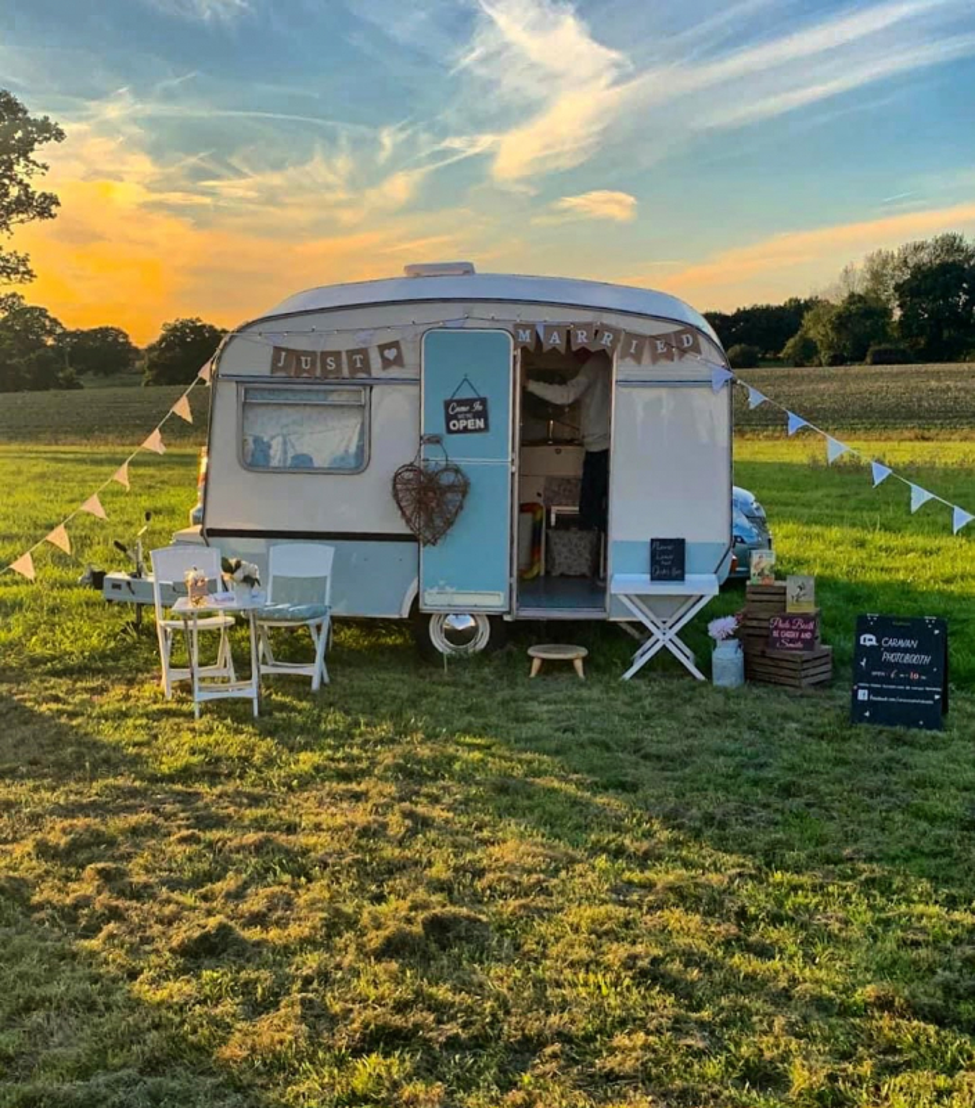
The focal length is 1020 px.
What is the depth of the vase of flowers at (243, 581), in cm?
649.6
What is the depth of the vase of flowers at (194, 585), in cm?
607.4
